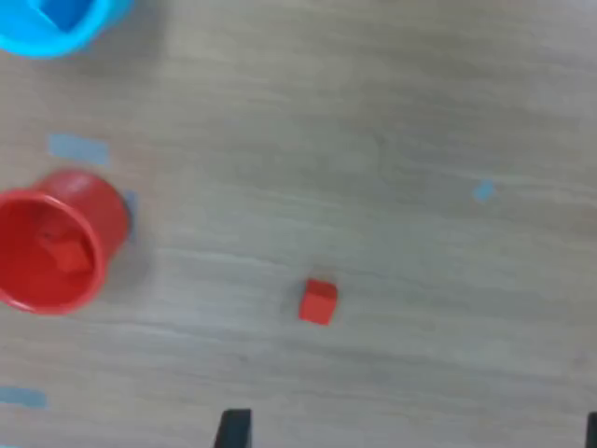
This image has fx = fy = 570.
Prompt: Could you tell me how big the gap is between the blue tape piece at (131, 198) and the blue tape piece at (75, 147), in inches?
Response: 1 in.

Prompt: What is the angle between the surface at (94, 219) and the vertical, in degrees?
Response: 8°.

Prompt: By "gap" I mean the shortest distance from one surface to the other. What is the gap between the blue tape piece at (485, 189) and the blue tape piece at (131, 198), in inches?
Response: 10 in.

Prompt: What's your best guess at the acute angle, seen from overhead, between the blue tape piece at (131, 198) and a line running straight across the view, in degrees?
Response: 90°.

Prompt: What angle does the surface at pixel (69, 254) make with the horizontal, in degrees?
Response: 4°.

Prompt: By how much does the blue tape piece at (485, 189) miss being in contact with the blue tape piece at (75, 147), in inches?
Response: 11 in.

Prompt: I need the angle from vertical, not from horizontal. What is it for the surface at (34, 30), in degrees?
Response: 4°.

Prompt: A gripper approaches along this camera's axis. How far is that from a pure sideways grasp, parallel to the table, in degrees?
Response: 66°.

